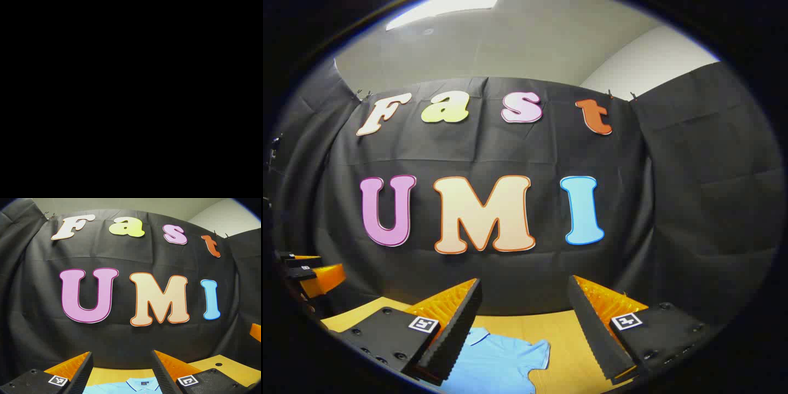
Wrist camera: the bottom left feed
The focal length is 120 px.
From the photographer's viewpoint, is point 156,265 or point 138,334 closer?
point 138,334

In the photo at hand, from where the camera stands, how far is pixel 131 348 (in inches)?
20.04

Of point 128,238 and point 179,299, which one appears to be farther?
point 128,238

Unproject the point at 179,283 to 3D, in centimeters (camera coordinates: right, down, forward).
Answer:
(26.4, -8.1, 57.3)

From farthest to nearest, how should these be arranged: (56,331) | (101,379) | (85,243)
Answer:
(85,243) → (56,331) → (101,379)

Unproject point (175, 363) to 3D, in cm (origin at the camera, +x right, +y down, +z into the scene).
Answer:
(5.1, 8.2, 9.7)

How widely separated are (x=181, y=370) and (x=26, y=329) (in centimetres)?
77.1

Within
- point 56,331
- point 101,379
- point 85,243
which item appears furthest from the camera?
point 85,243

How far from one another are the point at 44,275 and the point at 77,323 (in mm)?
379

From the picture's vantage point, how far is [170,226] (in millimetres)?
723

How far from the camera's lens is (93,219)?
69.9 centimetres

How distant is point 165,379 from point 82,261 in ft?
2.10

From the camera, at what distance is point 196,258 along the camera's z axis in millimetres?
625

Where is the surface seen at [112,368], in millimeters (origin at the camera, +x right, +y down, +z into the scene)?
(-90, 437, 496)

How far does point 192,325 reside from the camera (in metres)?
0.54

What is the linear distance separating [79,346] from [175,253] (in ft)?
2.69

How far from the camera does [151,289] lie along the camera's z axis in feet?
1.80

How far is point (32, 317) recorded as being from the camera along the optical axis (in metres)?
0.47

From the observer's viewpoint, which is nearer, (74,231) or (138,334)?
(138,334)

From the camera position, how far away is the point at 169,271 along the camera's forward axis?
0.59 m

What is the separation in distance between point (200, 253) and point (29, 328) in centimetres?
122.7

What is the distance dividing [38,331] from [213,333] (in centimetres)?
106.3

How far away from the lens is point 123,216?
73.0 centimetres
